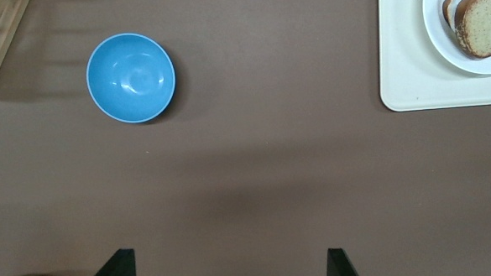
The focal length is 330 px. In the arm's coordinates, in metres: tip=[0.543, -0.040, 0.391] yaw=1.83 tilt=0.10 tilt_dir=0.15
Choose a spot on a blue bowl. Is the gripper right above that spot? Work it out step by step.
Blue bowl: pixel (129, 70)
Spot straight below the gripper: (248, 126)
Error right in the image ≈ -0.189 m
Error up in the image ≈ 0.098 m
Image right, in the arm's axes = (cos(yaw), sin(yaw)) = (cos(1.83), sin(1.83)) = (-0.256, 0.967)
Image up, in the arm's axes = (-sin(yaw), cos(yaw)) = (-0.967, -0.256)
Move = error right · image right + error up · image up = -0.189 · (-0.256, 0.967) + 0.098 · (-0.967, -0.256) = (-0.046, -0.208) m
Target = tip + move = (0.543, -0.040) + (-0.046, -0.208) = (0.497, -0.248) m
Distance to move = √((-0.046)² + (-0.208)²) = 0.213 m
Lined up (within 0.02 m)? 0.213 ≥ 0.02, so no
